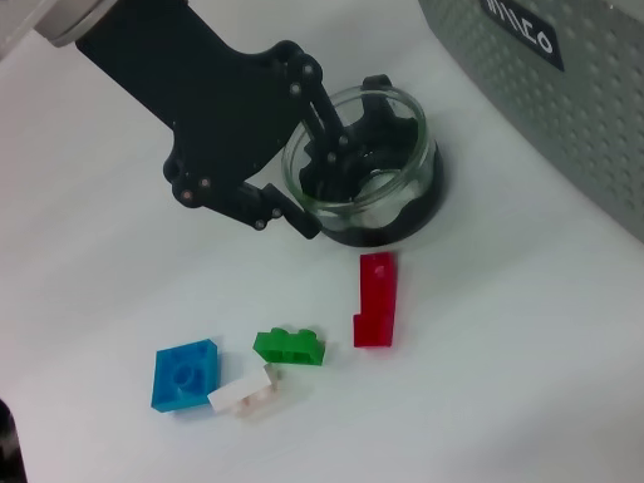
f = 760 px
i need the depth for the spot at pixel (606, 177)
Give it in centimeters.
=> 30.2 centimeters
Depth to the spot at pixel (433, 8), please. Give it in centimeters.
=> 39.5 centimeters
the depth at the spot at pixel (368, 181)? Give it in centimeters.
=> 40.7 centimeters
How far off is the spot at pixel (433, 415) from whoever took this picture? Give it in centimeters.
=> 33.1 centimeters
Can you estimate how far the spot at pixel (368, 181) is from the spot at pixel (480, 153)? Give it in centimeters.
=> 6.0 centimeters
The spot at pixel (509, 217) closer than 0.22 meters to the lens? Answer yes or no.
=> no
